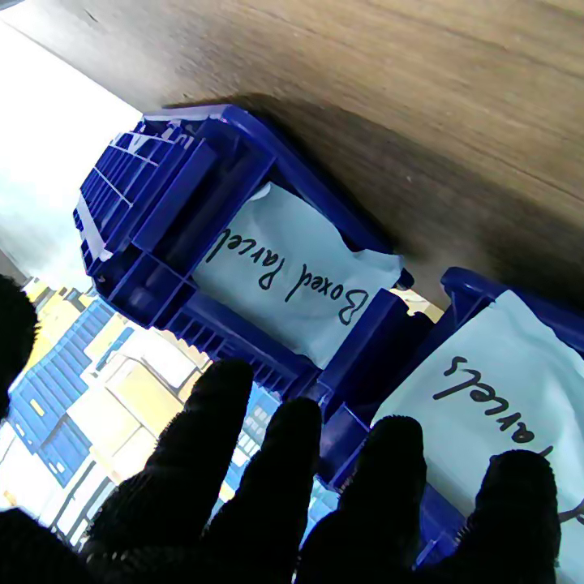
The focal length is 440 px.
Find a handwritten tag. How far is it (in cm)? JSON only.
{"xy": [282, 270], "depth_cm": 30.2}
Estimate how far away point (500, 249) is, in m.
0.207
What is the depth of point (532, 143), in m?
0.129
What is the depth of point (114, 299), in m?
0.254
